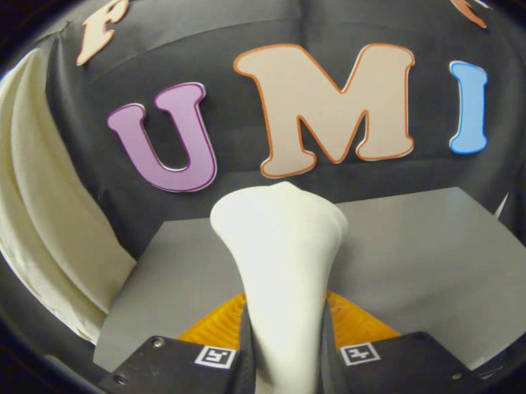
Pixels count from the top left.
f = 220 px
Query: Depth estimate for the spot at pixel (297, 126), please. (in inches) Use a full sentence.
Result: Seen from the camera, the spot at pixel (297, 126) lies at a depth of 16.3 inches.
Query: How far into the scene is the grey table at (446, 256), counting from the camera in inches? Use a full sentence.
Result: The depth of the grey table at (446, 256) is 8.5 inches.
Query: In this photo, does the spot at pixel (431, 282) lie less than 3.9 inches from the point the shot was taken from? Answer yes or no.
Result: No.
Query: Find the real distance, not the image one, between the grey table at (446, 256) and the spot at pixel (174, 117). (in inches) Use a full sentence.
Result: The distance from the grey table at (446, 256) to the spot at pixel (174, 117) is 23.1 inches.
